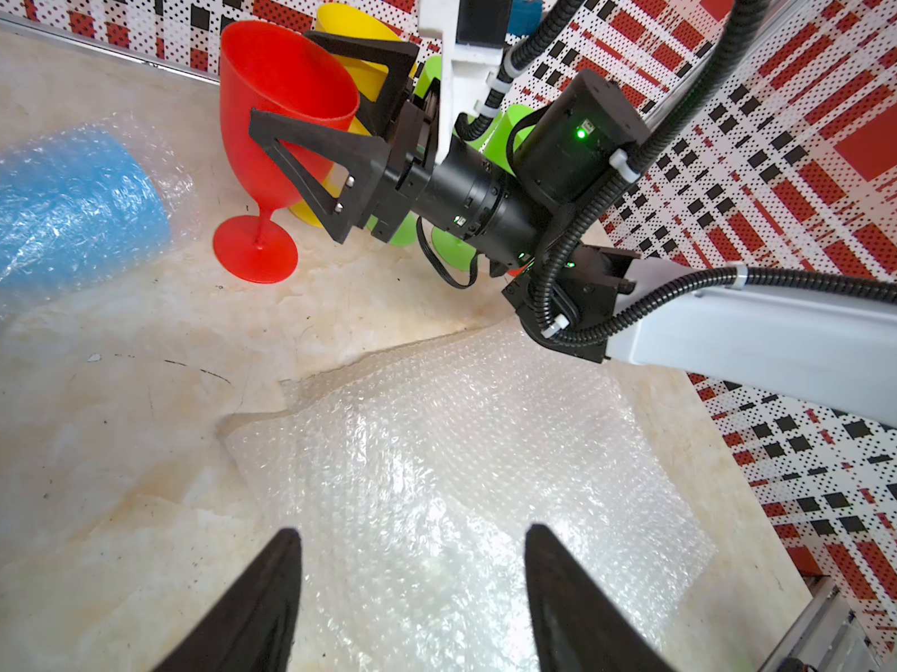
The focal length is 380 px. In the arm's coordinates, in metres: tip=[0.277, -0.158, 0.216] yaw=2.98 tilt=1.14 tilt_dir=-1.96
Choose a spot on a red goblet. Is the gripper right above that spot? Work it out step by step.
Red goblet: pixel (280, 73)
Where the gripper would land: (267, 590)
Offset right in the image: about -0.078 m, ignoring height (the point only appears right of the landing spot because of the viewpoint)
Offset up in the image: about 0.277 m
Image right, in the arm's axes = (cos(yaw), sin(yaw)) = (cos(2.98), sin(2.98)) = (-0.987, 0.161)
Image up, in the arm's axes = (-sin(yaw), cos(yaw)) = (-0.161, -0.987)
Move = offset right * image right + offset up * image up = -0.078 * (-0.987, 0.161) + 0.277 * (-0.161, -0.987) = (0.032, -0.286) m
Goal = tip + move = (0.277, -0.158) + (0.032, -0.286) = (0.309, -0.444) m
Length of the move = sqrt(0.032^2 + (-0.286)^2) = 0.288 m
Lined up (within 0.02 m)? 0.288 >= 0.02, so no
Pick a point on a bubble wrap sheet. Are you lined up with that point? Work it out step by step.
Bubble wrap sheet: pixel (456, 439)
Where the gripper would land: (267, 590)
Offset right in the image: about 0.145 m
Offset up in the image: about 0.114 m
Image right, in the arm's axes = (cos(yaw), sin(yaw)) = (cos(2.98), sin(2.98)) = (-0.987, 0.161)
Image up, in the arm's axes = (-sin(yaw), cos(yaw)) = (-0.161, -0.987)
Move = offset right * image right + offset up * image up = 0.145 * (-0.987, 0.161) + 0.114 * (-0.161, -0.987) = (-0.161, -0.089) m
Goal = tip + move = (0.277, -0.158) + (-0.161, -0.089) = (0.116, -0.247) m
Length of the move = sqrt((-0.161)^2 + (-0.089)^2) = 0.184 m
Lined up (within 0.02 m)? 0.184 >= 0.02, so no
